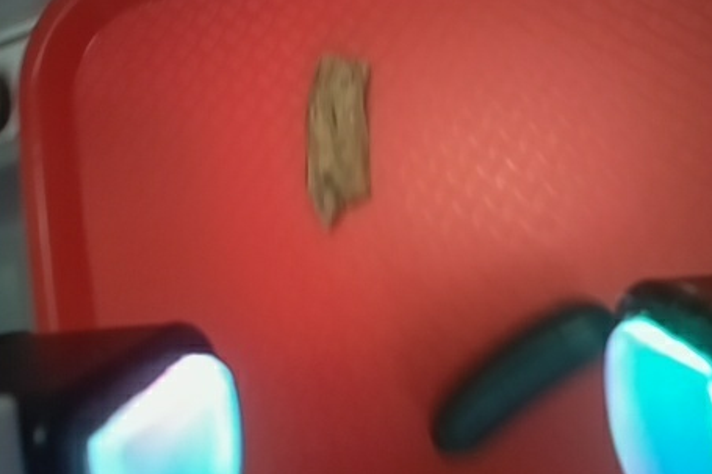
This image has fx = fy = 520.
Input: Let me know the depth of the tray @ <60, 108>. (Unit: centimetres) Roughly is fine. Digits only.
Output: 21
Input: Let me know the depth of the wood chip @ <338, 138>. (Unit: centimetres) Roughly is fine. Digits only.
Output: 19
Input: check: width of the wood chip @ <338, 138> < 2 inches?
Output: yep
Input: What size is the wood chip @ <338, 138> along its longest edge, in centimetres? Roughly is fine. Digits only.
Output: 6
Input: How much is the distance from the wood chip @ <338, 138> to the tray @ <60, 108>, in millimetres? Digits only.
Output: 125
